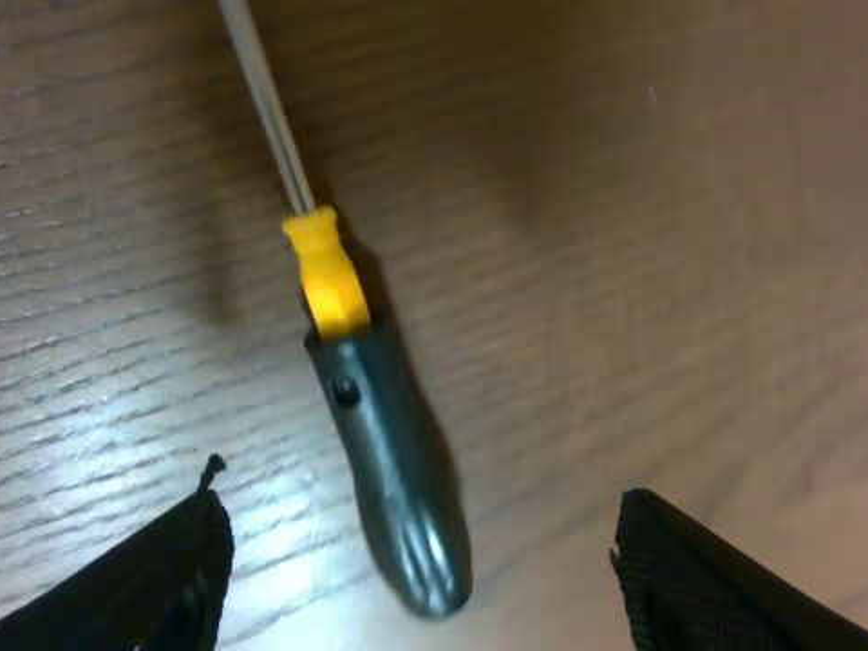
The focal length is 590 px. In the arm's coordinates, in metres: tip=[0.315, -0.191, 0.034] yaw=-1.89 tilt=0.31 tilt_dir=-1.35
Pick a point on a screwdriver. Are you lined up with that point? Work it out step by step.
Screwdriver: at (391, 436)
Going straight down, the gripper lands at: (383, 458)
Error right in the image ≈ 0.002 m
Error up in the image ≈ 0.005 m
Image right, in the arm's axes = (cos(yaw), sin(yaw)) = (cos(-1.89), sin(-1.89)) = (-0.314, -0.949)
Image up, in the arm's axes = (-sin(yaw), cos(yaw)) = (0.949, -0.314)
Move = error right × image right + error up × image up = 0.002 × (-0.314, -0.949) + 0.005 × (0.949, -0.314) = (0.004, -0.003) m
Goal = tip + move = (0.315, -0.191) + (0.004, -0.003) = (0.319, -0.194) m
Length of the move = √(0.004² + (-0.003)²) = 0.005 m
Lined up (within 0.02 m)? 0.005 < 0.02, so yes
